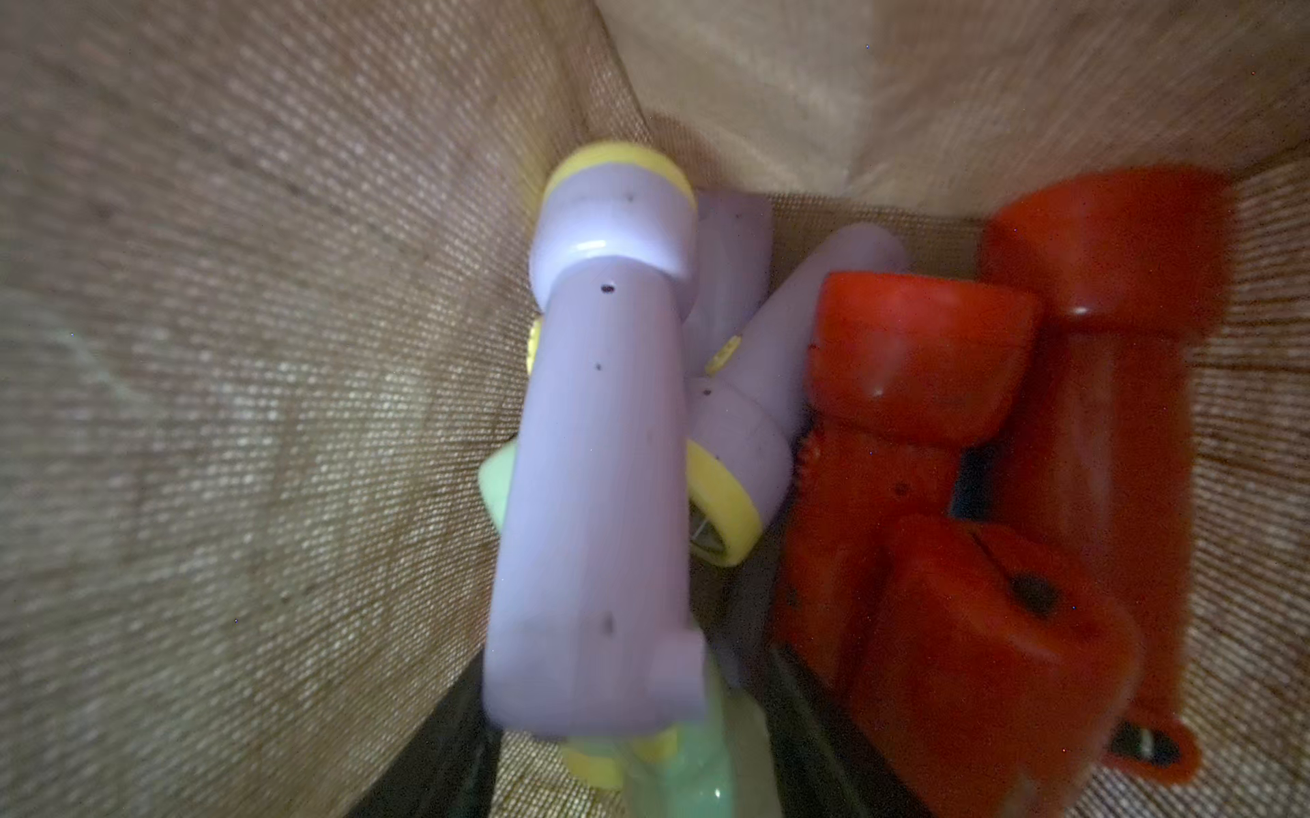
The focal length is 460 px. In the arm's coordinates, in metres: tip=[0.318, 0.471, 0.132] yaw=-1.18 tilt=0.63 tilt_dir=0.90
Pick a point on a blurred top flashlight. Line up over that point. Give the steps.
Blurred top flashlight: pixel (597, 459)
Where the gripper would land: (639, 669)
Offset right in the image ~ 0.000 m
Offset up in the image ~ 0.041 m
Image right, in the arm's axes = (cos(yaw), sin(yaw)) = (cos(-1.18), sin(-1.18)) = (0.381, -0.925)
Image up, in the arm's axes = (-sin(yaw), cos(yaw)) = (0.925, 0.381)
Move = offset right * image right + offset up * image up = 0.000 * (0.381, -0.925) + 0.041 * (0.925, 0.381) = (0.038, 0.016) m
Goal = tip + move = (0.318, 0.471) + (0.038, 0.016) = (0.356, 0.487) m
Distance to move = sqrt(0.038**2 + 0.016**2) = 0.041 m
Lined up already (within 0.02 m)? 0.041 >= 0.02, so no
